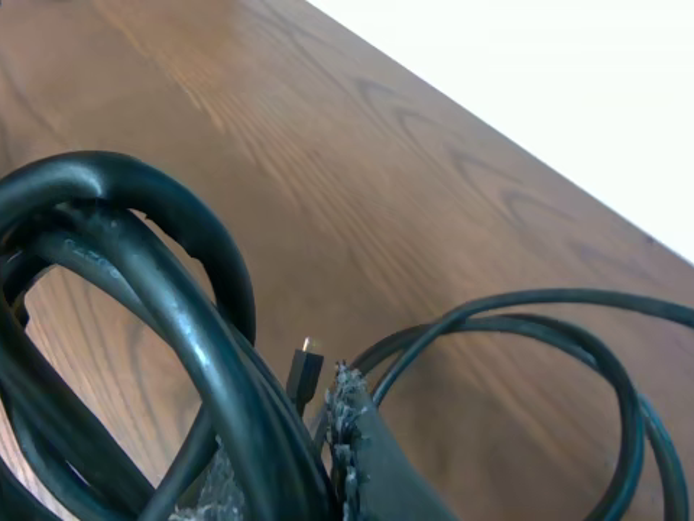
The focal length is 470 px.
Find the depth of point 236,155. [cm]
60.3
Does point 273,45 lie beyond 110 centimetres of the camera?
Nope.
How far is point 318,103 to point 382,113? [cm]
9.6
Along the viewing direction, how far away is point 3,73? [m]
0.627
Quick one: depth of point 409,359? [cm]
46.0
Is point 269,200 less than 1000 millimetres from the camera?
Yep.
